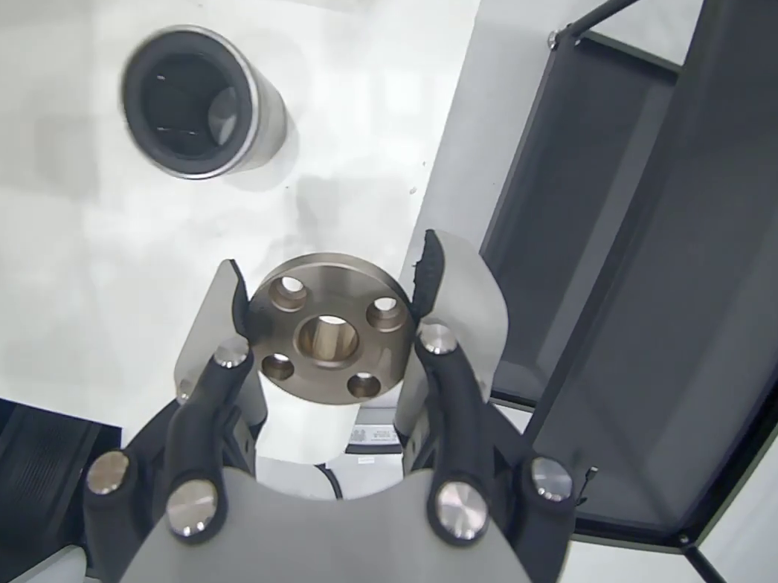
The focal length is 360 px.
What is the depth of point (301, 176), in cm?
19.6
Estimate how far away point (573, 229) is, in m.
0.74
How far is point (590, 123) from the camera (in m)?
0.68
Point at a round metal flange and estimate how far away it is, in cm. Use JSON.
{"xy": [302, 328], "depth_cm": 11.2}
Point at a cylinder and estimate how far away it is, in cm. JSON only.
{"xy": [186, 85], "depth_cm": 14.4}
